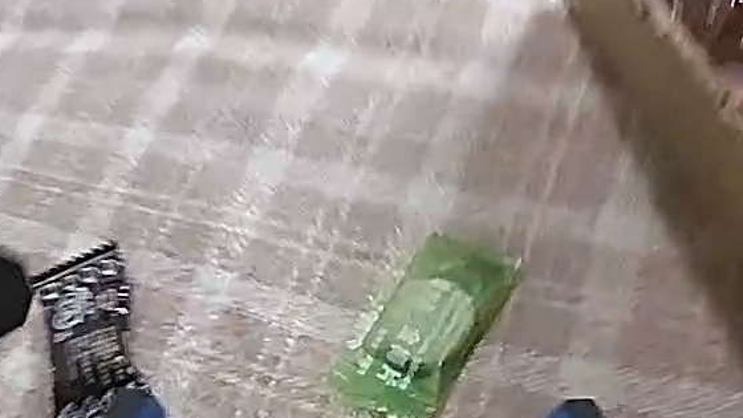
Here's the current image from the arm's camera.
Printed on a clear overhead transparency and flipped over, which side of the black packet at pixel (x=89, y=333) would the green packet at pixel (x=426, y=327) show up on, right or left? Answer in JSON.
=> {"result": "left"}
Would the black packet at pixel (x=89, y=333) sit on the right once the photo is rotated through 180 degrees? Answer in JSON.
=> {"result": "yes"}
